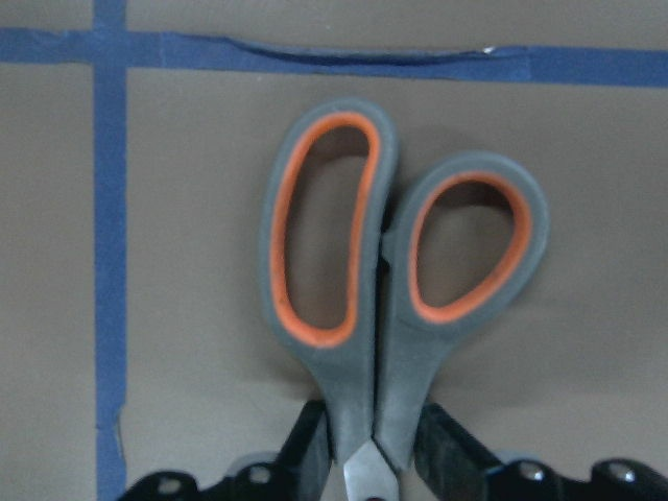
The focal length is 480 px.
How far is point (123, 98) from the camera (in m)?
0.140
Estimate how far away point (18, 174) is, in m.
0.144
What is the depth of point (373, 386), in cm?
13.8
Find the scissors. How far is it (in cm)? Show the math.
Pixel: (374, 406)
Opposite edges: (260, 229), (454, 345)
Span in pixels = √((454 - 260)² + (345 - 229)²) = 226 px
True span ≈ 6.4 cm
Distance from the camera = focal length × true span / span in pixels = 480 × 6.4 / 226 = 13.6 cm
